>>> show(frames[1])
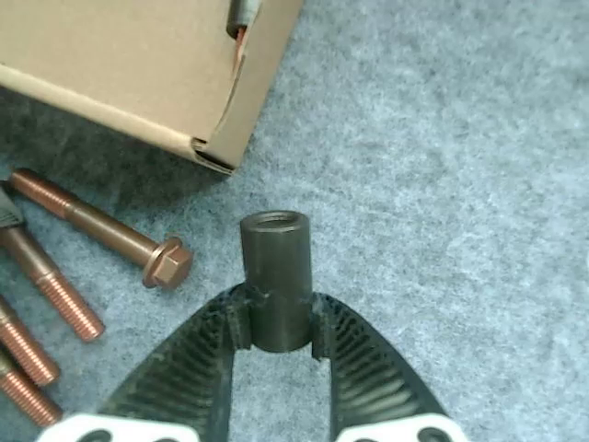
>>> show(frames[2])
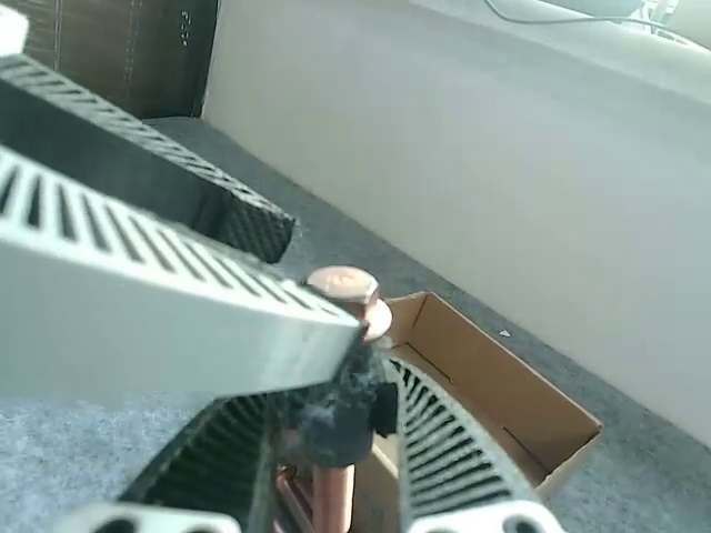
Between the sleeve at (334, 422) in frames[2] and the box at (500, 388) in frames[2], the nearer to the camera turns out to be the sleeve.
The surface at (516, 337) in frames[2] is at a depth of 0.48 meters.
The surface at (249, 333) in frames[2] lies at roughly 0.06 meters from the camera.
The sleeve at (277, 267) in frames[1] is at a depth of 0.10 meters.
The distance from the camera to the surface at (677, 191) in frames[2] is 0.40 meters.
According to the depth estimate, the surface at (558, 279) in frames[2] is 0.47 meters from the camera.
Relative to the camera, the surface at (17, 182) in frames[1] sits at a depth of 0.15 meters.
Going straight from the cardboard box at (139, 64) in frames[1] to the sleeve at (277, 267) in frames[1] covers 0.10 meters.
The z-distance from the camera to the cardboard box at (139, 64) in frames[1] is 0.15 meters.
